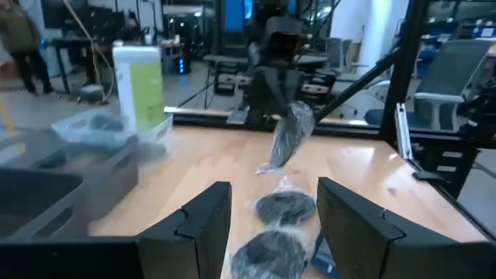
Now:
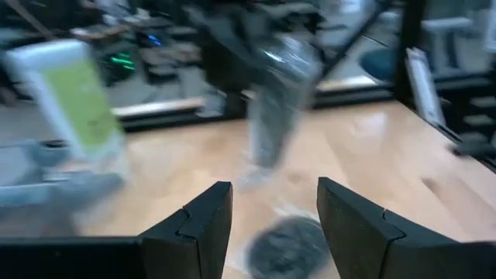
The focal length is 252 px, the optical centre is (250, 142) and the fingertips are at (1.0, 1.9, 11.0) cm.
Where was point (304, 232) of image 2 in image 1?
[298, 200]
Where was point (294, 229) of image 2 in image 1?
[291, 196]
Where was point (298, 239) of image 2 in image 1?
[294, 203]
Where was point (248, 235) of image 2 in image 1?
[257, 197]
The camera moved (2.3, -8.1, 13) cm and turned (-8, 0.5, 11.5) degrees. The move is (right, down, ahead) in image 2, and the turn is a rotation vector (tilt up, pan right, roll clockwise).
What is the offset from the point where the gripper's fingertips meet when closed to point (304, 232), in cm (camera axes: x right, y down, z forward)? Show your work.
In image 1: (298, 200)
Lens distortion: small
With the camera's turn undone = (298, 200) rotated by (8, -0.5, -11.5) degrees = (302, 154)
Parallax in y = 154 - 232 = -78 px
Pixels from centre = 154 - 142 = 12 px
Depth = (focal length × move down - pixels from centre × move ahead) / parallax = (252 × (-8.1) - 12 × 13) / (-78) = (-2041.2 - 156) / (-78) = -2197.2 / (-78) = 28.2 cm
Right of the camera = (x - centre x) × depth / focal length = (304 - 250) × 28.2 / 252 = 6.0 cm
Down from the camera = (y - centre y) × depth / focal length = (232 - 142) × 28.2 / 252 = 10.1 cm
From the fingertips = (right, down, depth) - fingertips = (6.0, 10.1, 28.2) - (1.0, 1.9, 11.0) = (5.0, 8.2, 17.2) cm
Is that point where the fingertips would close? no
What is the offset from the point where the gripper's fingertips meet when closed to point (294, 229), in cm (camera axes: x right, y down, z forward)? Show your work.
In image 1: (291, 196)
Lens distortion: small
With the camera's turn undone = (291, 196) rotated by (8, -0.5, -11.5) degrees = (294, 151)
Parallax in y = 151 - 229 = -78 px
Pixels from centre = 151 - 142 = 9 px
Depth = (focal length × move down - pixels from centre × move ahead) / parallax = (252 × (-8.1) - 9 × 13) / (-78) = (-2041.2 - 117) / (-78) = -2158.2 / (-78) = 27.7 cm
Right of the camera = (x - centre x) × depth / focal length = (294 - 250) × 27.7 / 252 = 4.8 cm
Down from the camera = (y - centre y) × depth / focal length = (229 - 142) × 27.7 / 252 = 9.6 cm
From the fingertips = (right, down, depth) - fingertips = (4.8, 9.6, 27.7) - (1.0, 1.9, 11.0) = (3.8, 7.7, 16.7) cm
Is that point where the fingertips would close? no
